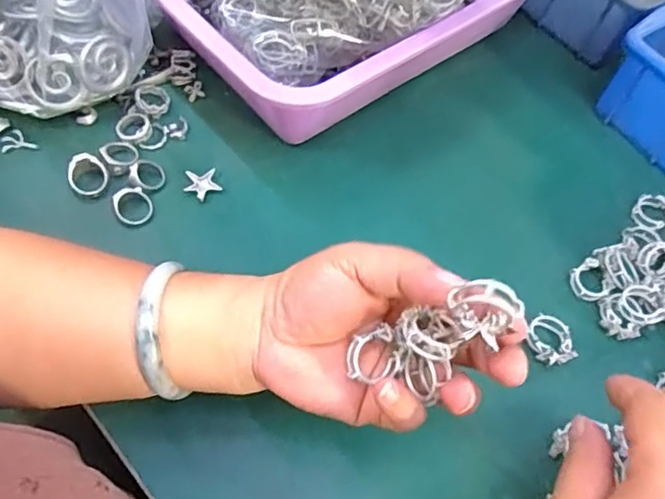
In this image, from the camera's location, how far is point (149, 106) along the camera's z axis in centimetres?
40.9

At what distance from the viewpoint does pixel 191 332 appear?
268 millimetres

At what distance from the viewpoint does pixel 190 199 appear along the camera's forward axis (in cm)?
38.4

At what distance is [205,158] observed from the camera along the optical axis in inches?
15.62

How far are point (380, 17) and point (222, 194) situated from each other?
153 mm

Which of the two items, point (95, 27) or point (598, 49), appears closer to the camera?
point (95, 27)

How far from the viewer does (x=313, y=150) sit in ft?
1.368

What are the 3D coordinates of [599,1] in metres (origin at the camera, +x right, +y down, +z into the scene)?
(0.209, -0.193, 0.451)

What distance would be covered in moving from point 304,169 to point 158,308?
0.562ft

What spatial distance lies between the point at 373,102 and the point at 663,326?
0.252 m

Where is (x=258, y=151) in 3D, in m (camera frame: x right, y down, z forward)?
(-0.052, -0.069, 0.406)

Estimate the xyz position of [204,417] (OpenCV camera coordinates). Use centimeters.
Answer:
(-7.1, 9.3, 31.8)

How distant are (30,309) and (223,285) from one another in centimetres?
8.9

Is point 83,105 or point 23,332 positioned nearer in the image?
point 23,332

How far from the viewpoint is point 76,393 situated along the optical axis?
0.934ft

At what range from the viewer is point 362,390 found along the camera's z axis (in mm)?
270

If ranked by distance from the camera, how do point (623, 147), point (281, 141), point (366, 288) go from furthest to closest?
point (623, 147)
point (281, 141)
point (366, 288)

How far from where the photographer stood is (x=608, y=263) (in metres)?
0.379

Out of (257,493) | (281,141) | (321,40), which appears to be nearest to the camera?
(257,493)

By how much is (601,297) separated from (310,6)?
0.263 m

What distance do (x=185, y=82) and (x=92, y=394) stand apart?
244 mm

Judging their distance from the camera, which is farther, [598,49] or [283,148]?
[598,49]

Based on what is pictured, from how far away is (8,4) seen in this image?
0.370m
